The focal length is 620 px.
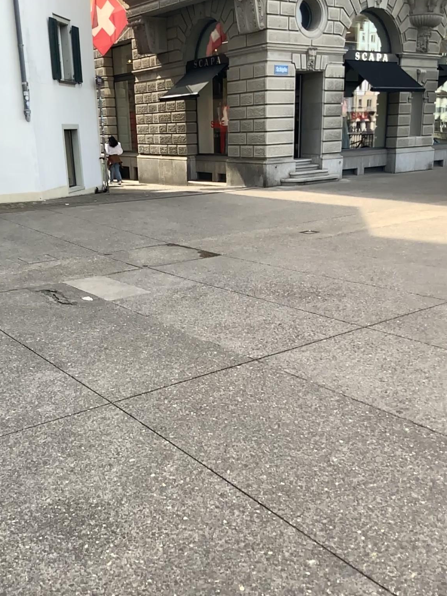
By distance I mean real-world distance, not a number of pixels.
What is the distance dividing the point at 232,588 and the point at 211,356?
2.23m

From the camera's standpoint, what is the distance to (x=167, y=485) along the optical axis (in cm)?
268

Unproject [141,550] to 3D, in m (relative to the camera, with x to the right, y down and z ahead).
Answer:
(-0.30, 0.93, 2.26)

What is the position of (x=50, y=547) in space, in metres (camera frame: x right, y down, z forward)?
(-0.65, 0.93, 2.28)

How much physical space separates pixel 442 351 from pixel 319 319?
1.03 m

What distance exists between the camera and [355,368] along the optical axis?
13.0 ft

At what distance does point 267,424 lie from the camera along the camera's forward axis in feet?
10.7

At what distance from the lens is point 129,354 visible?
14.1ft

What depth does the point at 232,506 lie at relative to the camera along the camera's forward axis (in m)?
2.53

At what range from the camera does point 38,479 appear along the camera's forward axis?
2.73m

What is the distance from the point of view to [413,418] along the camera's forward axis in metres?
3.27

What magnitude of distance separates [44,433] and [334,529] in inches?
62.4

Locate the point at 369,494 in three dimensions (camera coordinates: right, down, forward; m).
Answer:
(0.61, 0.82, 2.59)

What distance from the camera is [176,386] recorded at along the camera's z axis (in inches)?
148

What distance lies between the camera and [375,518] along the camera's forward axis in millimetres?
2433
